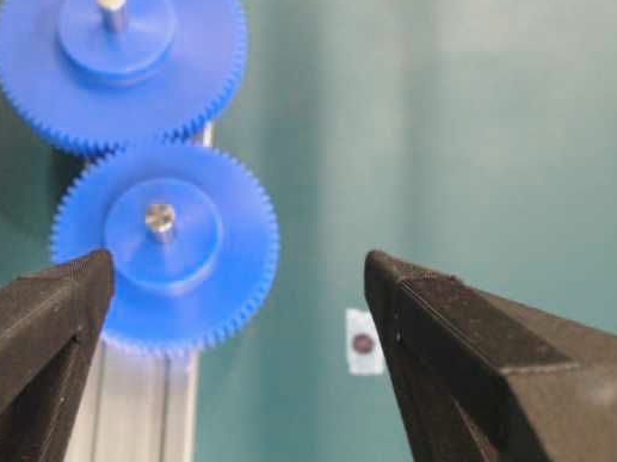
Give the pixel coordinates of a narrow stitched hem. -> not in this picture
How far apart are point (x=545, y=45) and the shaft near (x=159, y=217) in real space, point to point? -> approx. 10.2 in
